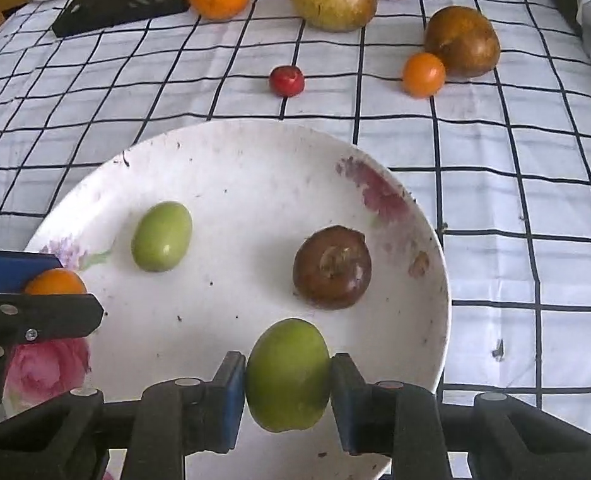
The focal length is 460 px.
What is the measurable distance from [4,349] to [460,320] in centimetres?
17.8

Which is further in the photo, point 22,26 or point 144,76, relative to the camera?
point 22,26

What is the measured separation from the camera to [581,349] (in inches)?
7.15

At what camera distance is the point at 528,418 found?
0.250 ft

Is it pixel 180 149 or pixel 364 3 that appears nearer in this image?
pixel 180 149

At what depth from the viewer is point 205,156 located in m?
0.246

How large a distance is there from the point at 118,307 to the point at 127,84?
0.620ft

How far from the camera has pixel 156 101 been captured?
310 mm

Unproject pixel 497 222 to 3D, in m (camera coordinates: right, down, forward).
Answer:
(0.101, -0.009, 0.222)

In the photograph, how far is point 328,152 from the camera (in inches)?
8.90

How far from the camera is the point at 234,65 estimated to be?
1.049 feet

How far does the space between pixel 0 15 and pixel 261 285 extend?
36.73 inches

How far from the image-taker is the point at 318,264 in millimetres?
197

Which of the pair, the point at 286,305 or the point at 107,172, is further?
the point at 107,172

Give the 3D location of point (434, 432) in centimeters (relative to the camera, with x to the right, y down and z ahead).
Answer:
(2.4, 3.3, 7.5)

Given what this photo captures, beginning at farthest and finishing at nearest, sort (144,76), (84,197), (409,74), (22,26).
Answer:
(22,26), (144,76), (409,74), (84,197)

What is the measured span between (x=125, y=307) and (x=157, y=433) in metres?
0.157

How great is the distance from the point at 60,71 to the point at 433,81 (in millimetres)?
306

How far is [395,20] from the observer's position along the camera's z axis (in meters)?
0.328

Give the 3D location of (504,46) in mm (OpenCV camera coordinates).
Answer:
(151, -140, 298)

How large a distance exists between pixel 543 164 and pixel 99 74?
0.327m

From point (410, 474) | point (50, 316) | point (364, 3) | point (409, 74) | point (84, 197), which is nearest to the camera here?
point (410, 474)

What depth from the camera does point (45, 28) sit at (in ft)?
1.356
